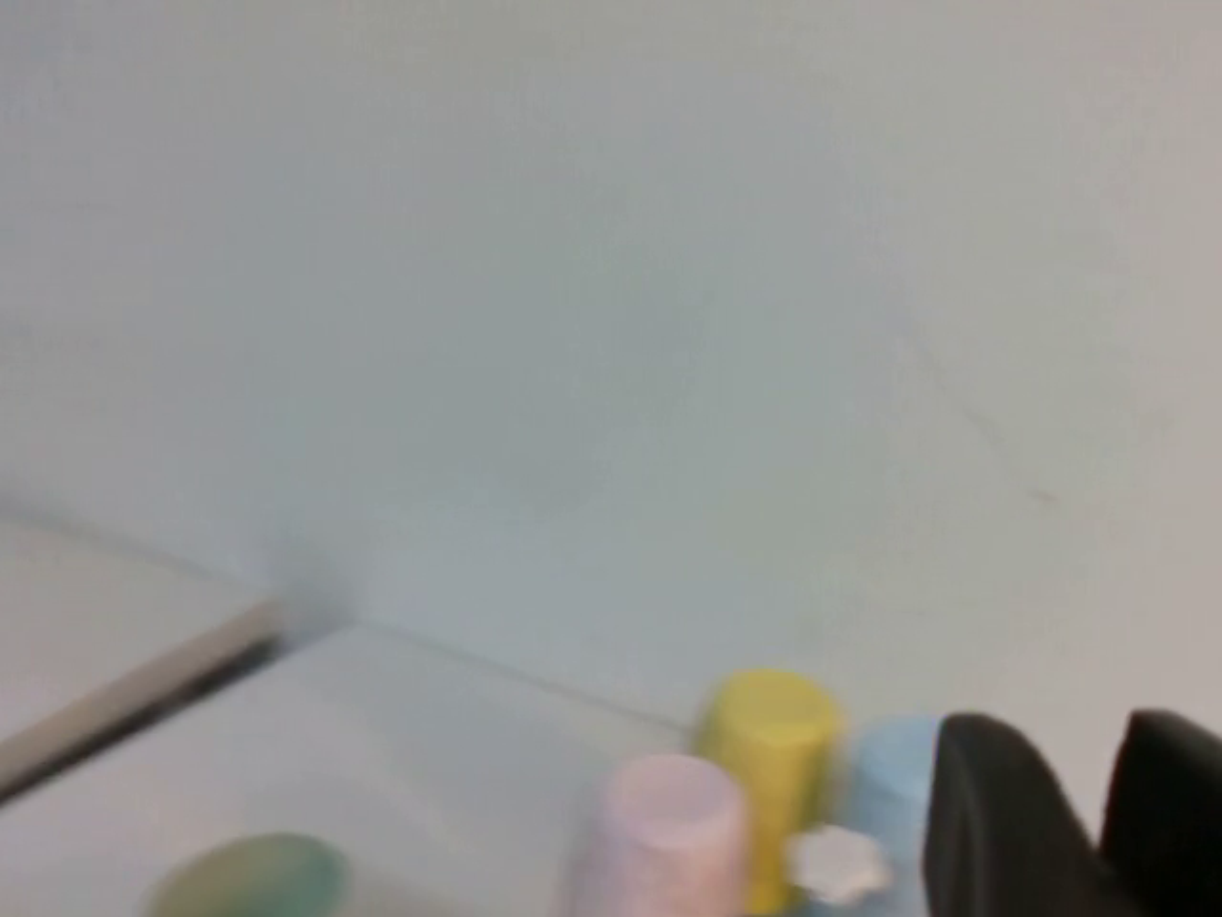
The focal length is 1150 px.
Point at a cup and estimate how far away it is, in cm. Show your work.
Pixel: (251, 881)
Edge pixels: (167, 874), (346, 874)
Apparent span = 346 - 167 = 179 px
Real span ≈ 7.5 cm
Depth = focal length · real span / apparent span = 1150 · 7.5 / 179 = 48.2 cm
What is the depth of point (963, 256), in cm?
52.7
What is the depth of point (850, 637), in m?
0.624
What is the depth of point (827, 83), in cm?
53.8
